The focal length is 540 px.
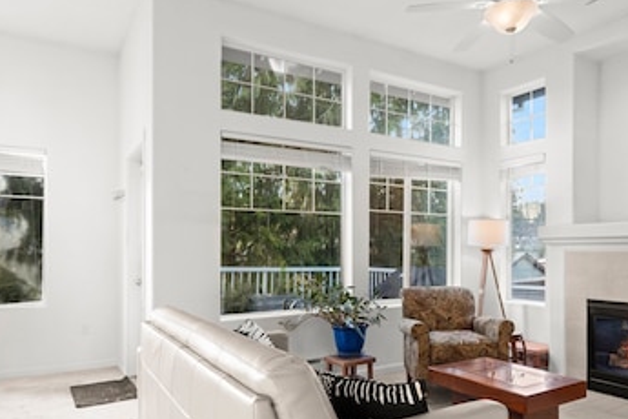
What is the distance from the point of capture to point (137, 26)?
503cm

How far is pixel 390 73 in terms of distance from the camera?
5.50 meters

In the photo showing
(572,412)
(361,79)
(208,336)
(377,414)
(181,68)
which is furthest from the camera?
(361,79)

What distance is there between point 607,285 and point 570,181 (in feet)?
3.59

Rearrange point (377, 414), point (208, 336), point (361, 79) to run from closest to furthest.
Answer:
point (377, 414)
point (208, 336)
point (361, 79)

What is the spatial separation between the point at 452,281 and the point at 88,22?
14.1 feet

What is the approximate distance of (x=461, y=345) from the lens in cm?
416

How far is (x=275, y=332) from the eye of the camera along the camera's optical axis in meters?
4.27

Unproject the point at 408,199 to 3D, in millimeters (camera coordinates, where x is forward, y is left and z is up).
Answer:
(5688, -1029, 96)

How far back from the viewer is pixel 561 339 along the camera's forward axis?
4.60 meters

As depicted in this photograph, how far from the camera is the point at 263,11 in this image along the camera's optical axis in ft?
16.1

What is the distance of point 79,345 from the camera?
565cm

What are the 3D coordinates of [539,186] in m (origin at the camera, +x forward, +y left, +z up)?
(5.41, -2.37, 0.24)

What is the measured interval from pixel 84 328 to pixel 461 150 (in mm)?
4353

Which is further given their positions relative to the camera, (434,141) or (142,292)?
(434,141)

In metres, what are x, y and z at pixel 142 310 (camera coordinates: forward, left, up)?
(4.93, 1.48, -0.91)

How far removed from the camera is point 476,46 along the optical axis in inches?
211

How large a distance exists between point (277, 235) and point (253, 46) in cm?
165

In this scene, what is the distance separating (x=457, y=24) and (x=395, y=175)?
1526 millimetres

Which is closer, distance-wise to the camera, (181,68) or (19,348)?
(181,68)

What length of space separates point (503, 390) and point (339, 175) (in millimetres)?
2982

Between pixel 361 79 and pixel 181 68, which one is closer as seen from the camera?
pixel 181 68

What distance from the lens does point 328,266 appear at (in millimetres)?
5201
